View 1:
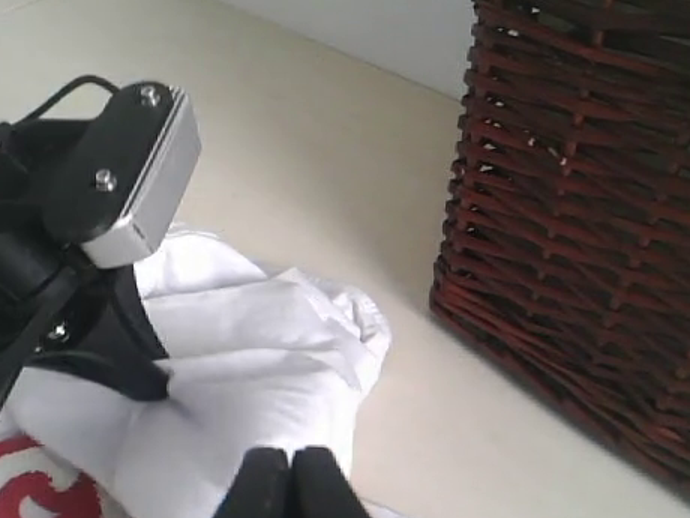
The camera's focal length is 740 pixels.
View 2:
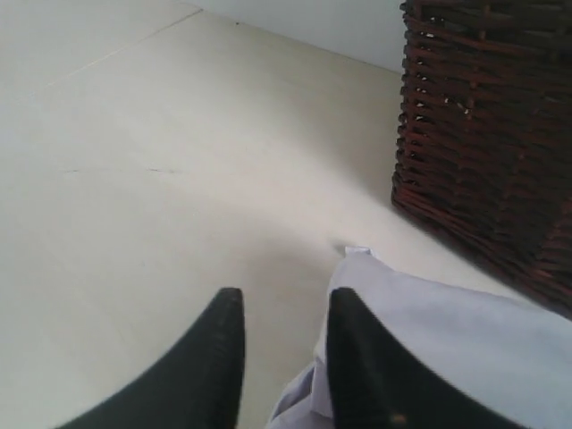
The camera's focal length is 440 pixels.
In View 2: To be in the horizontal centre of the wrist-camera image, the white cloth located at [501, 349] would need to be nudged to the left.
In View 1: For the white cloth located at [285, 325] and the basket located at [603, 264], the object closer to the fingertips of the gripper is the basket.
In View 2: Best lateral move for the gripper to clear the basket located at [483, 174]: left.
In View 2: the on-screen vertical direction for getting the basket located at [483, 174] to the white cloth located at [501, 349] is down
